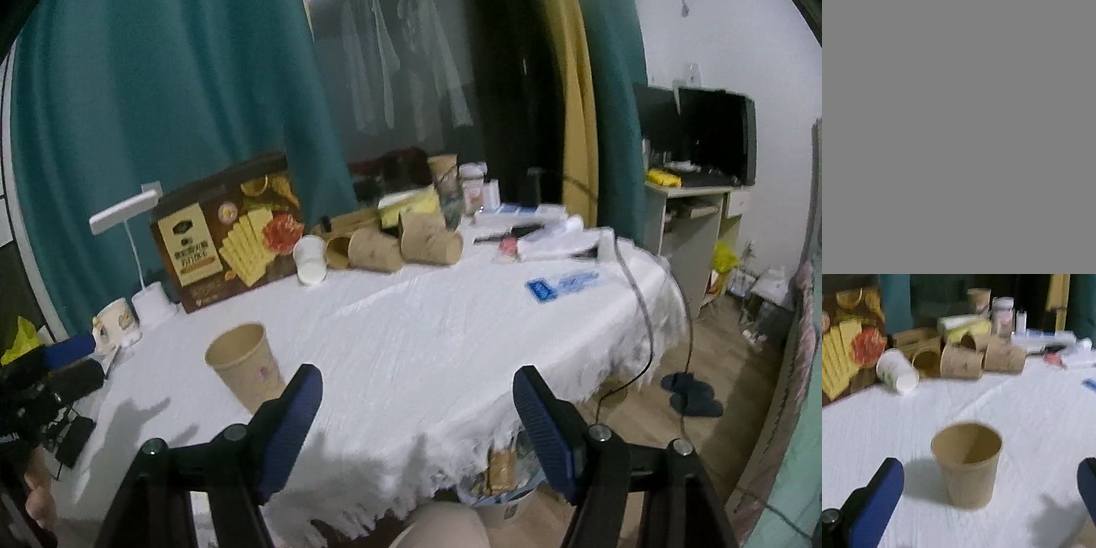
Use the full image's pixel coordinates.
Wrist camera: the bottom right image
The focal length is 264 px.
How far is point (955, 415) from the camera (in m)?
0.466
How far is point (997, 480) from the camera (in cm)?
33.2
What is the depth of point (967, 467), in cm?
24.0
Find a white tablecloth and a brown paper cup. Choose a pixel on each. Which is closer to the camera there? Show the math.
White tablecloth: pixel (830, 467), depth ≈ 33.3 cm
Brown paper cup: pixel (968, 468), depth ≈ 24.1 cm
Compare the depths: 24.1 < 33.3
Closer: brown paper cup
